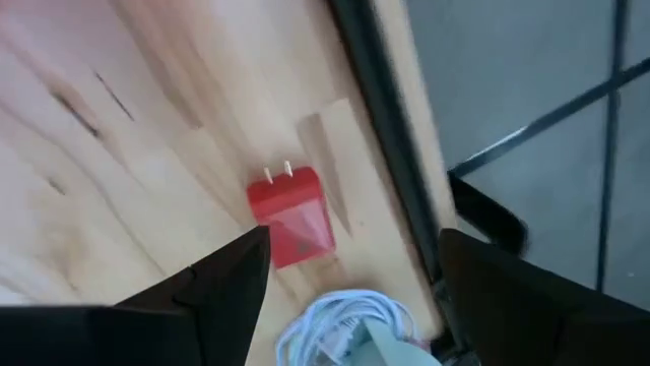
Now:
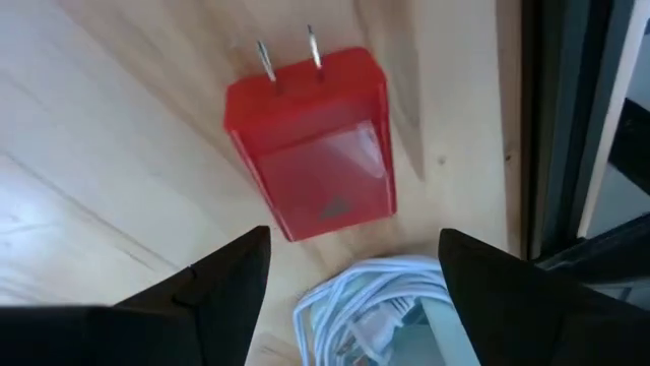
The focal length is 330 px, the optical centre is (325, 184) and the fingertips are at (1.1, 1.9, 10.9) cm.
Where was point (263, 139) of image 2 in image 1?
[267, 208]
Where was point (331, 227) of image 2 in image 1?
[302, 255]
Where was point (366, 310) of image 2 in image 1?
[328, 331]
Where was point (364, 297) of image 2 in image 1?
[326, 321]
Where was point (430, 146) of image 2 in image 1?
[351, 215]
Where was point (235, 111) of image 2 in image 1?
[252, 197]
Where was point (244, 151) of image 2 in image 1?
[257, 215]
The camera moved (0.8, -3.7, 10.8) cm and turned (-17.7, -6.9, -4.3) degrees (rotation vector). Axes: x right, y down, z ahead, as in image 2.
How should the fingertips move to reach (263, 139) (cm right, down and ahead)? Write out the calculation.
Match in image 1: (267, 208)
Lens distortion: small
With the camera's turn undone = (267, 208) rotated by (17.7, 6.9, 4.3) degrees = (309, 102)
Shift in x = 309 - 263 = 46 px
Pixels from centre = 309 - 325 = -16 px
Depth = (focal length × move right - pixels from centre × move ahead) / shift = (330 × 0.8 - (-16) × 10.8) / 46 = (264 - (-172.8)) / 46 = 436.8 / 46 = 9.5 cm
Right of the camera = (x - centre x) × depth / focal length = (263 - 325) × 9.5 / 330 = -1.8 cm
Down from the camera = (y - centre y) × depth / focal length = (139 - 184) × 9.5 / 330 = -1.3 cm
Offset = (right, down, depth) - fingertips = (-1.8, -1.3, 9.5) - (1.1, 1.9, 10.9) = (-2.9, -3.2, -1.4) cm
Between the fingers? no
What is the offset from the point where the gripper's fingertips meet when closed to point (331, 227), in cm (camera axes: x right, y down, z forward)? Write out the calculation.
Match in image 1: (302, 255)
Lens distortion: small
With the camera's turn undone = (302, 255) rotated by (17.7, 6.9, 4.3) degrees = (341, 151)
Shift in y = 151 - 227 = -76 px
Pixels from centre = 151 - 184 = -33 px
Depth = (focal length × move down - pixels from centre × move ahead) / shift = (330 × (-3.7) - (-33) × 10.8) / (-76) = (-1221 - (-356.4)) / (-76) = -864.6 / (-76) = 11.4 cm
Right of the camera = (x - centre x) × depth / focal length = (331 - 325) × 11.4 / 330 = 0.2 cm
Down from the camera = (y - centre y) × depth / focal length = (227 - 184) × 11.4 / 330 = 1.5 cm
Offset = (right, down, depth) - fingertips = (0.2, 1.5, 11.4) - (1.1, 1.9, 10.9) = (-0.9, -0.4, 0.5) cm
Between the fingers? maybe
